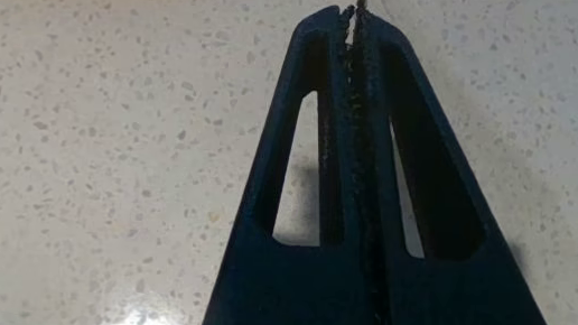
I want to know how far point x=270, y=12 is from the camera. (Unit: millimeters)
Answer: 337 millimeters
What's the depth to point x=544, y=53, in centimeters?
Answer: 34.4 centimeters
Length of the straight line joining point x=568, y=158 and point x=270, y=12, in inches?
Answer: 6.0 inches
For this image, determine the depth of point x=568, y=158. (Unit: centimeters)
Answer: 33.8 centimeters
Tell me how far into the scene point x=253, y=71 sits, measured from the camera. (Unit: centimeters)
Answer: 33.3 centimeters
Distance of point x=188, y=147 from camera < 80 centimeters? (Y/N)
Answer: Y
